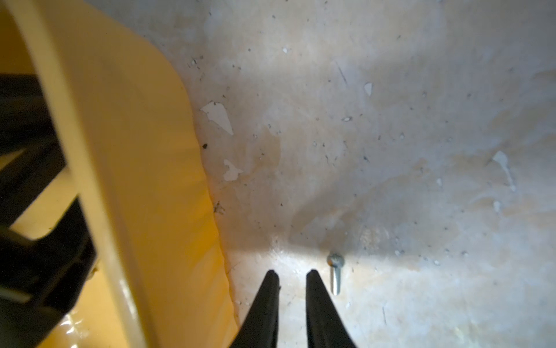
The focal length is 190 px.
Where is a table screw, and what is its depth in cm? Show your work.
Pixel: (335, 274)
Endpoints: (334, 253), (340, 291)
Size in pixels = √((340 - 334)² + (291 - 253)²) = 38 px
Actual size ≈ 2.3 cm
Distance = focal length × actual size / size in pixels = 190 × 2.3 / 38 = 11.5 cm
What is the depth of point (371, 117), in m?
0.095
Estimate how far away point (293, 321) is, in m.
0.124
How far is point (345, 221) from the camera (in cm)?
10.7
